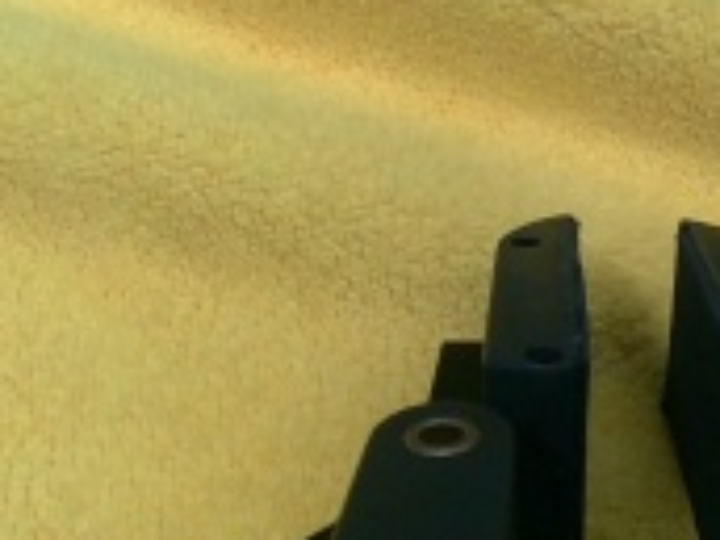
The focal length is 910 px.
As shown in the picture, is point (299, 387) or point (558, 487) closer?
point (558, 487)

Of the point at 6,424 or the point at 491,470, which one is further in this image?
the point at 6,424

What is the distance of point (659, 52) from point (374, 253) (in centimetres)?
4.7

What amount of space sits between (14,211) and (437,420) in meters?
0.069

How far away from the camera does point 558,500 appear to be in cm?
7.6

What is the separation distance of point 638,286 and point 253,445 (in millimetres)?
47

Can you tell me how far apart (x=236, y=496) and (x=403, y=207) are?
0.123 feet

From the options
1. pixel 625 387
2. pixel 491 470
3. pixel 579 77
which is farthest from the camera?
pixel 579 77

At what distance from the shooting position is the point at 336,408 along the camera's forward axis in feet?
0.333

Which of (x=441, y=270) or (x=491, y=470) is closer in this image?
(x=491, y=470)

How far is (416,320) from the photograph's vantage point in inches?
4.14

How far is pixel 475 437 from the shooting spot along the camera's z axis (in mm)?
70

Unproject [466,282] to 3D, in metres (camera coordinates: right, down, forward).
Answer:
(0.013, 0.001, 0.107)

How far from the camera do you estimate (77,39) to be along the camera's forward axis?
0.133 meters

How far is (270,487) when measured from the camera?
3.88 inches

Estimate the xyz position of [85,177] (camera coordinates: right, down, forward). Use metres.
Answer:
(-0.032, -0.011, 0.119)

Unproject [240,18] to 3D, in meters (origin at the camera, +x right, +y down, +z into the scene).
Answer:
(-0.017, -0.037, 0.139)

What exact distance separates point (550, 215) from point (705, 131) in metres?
0.025

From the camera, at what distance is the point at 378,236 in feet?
0.360

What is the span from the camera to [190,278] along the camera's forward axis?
112mm

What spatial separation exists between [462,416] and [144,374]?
45 millimetres

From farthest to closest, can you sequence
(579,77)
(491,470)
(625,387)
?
(579,77) > (625,387) > (491,470)

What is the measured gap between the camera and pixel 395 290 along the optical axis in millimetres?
107
